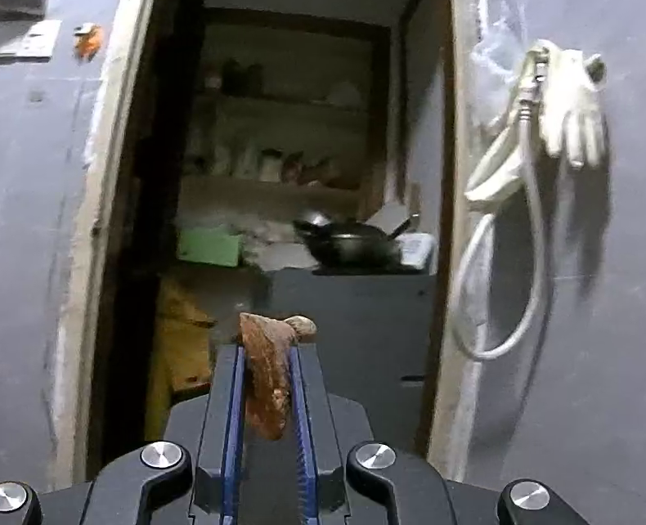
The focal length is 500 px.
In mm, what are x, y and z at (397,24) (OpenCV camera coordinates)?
(377, -1103, 2163)

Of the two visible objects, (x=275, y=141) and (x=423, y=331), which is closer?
(x=423, y=331)

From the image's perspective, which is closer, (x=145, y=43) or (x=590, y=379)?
(x=590, y=379)

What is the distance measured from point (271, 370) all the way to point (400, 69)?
7.211ft

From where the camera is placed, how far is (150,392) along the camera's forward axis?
164.4cm

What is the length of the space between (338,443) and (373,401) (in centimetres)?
120.8

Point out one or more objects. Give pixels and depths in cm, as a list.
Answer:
- thin orange-brown scrap (269,374): 10.9 cm

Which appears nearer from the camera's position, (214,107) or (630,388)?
(630,388)

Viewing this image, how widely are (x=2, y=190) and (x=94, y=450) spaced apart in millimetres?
542

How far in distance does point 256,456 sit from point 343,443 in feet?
3.94

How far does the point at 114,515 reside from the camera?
60 millimetres

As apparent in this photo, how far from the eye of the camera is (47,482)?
0.78 meters

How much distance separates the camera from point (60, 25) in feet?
2.69

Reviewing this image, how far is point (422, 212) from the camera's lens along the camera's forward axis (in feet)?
5.67

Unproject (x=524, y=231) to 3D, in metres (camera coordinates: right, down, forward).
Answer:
(0.371, -0.051, 0.869)

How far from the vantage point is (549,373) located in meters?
0.79

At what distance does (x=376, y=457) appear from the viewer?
76 mm

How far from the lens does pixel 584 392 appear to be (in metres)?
0.68
